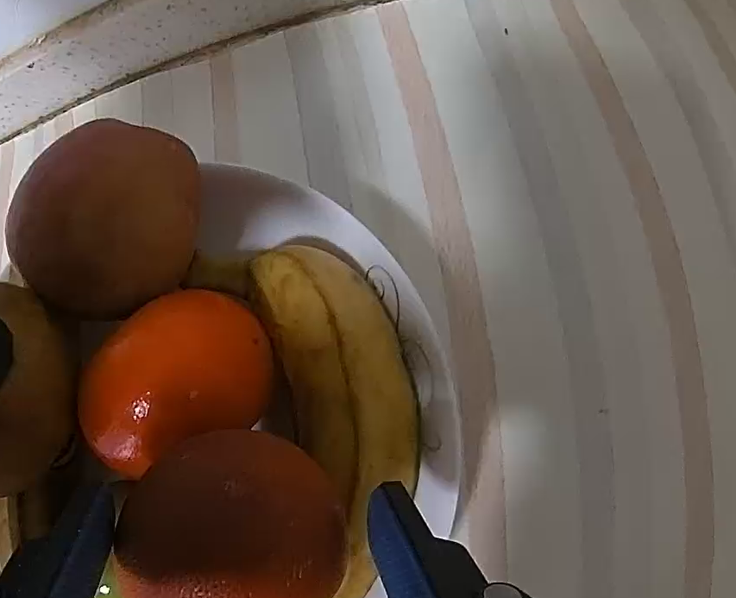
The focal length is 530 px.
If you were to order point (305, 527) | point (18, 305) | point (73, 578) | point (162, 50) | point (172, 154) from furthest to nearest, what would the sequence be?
point (162, 50), point (172, 154), point (18, 305), point (305, 527), point (73, 578)

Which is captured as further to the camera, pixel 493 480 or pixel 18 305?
pixel 493 480

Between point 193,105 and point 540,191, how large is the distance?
158 millimetres

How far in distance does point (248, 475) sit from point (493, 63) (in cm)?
19.2

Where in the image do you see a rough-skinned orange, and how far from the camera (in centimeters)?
[235, 546], 9.0 centimeters

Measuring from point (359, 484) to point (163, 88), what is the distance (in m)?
0.209

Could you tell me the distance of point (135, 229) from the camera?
5.44 inches

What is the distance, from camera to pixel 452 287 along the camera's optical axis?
0.190 meters

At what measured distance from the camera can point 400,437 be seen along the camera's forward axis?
145 mm

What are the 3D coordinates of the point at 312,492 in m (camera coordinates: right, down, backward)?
(-0.010, 0.040, -0.104)

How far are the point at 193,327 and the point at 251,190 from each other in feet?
0.207

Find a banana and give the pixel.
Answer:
(355, 391)

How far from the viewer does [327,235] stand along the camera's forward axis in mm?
170

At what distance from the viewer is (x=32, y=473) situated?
0.120 metres

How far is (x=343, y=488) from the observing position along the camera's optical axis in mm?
134

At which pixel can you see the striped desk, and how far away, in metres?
(632, 287), 0.179 metres

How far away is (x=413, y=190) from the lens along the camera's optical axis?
0.661 ft

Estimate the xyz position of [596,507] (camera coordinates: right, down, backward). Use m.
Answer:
(0.082, 0.067, -0.162)

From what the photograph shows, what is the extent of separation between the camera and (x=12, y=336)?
0.387ft
